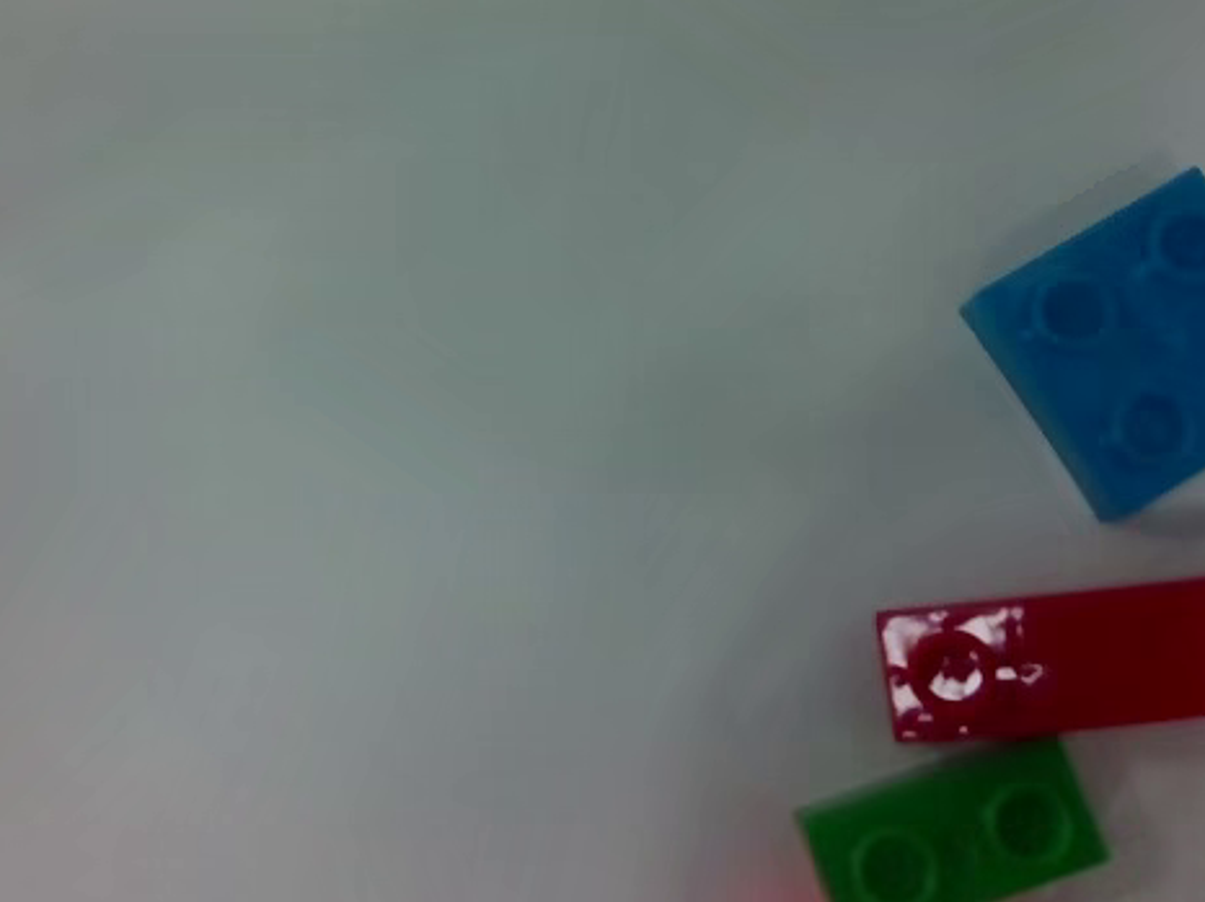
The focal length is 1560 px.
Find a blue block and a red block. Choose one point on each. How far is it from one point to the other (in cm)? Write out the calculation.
Blue block: pixel (1146, 339), depth ≈ 18.9 cm
Red block: pixel (1014, 668), depth ≈ 18.3 cm
Offset across the image ≈ 4.2 cm
Depth offset = 18.9 − 18.3 = 0.6 cm
Total distance = √(offset across the image² + depth offset²) = √(4.2² + 0.6²) = 4.2 cm
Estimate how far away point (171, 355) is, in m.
0.21
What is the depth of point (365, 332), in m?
0.21
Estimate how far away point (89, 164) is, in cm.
21.7
